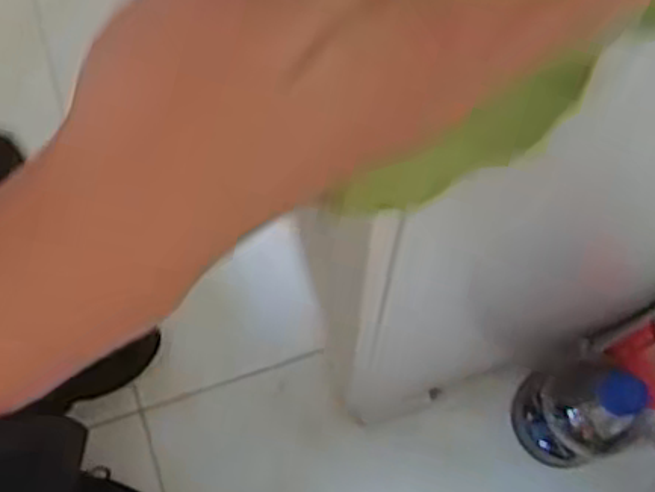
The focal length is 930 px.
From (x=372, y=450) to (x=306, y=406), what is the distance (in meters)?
0.105

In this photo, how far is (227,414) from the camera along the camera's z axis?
1253 millimetres

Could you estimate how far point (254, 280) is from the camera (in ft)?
4.068

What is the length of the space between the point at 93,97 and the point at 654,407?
1.015 meters

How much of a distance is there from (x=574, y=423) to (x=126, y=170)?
92.8 centimetres

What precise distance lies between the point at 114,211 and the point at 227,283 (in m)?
1.044

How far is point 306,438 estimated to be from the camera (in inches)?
49.11

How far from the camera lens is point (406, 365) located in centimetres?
123.9

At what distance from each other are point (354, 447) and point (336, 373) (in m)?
0.101

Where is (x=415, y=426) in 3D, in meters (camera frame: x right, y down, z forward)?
(0.115, 0.236, 1.232)

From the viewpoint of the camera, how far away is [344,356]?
123.7 centimetres

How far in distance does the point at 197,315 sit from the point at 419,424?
1.077ft

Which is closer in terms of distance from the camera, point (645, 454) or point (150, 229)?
point (150, 229)

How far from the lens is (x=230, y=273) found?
1.240 meters

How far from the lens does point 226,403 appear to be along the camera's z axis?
49.33 inches

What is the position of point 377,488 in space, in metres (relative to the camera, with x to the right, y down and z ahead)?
(0.065, 0.318, 1.235)

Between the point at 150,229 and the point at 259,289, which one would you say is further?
the point at 259,289

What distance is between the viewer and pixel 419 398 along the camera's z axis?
1.237m

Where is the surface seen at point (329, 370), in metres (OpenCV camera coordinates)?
(0.002, 0.164, 1.240)

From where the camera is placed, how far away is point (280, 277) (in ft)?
4.064
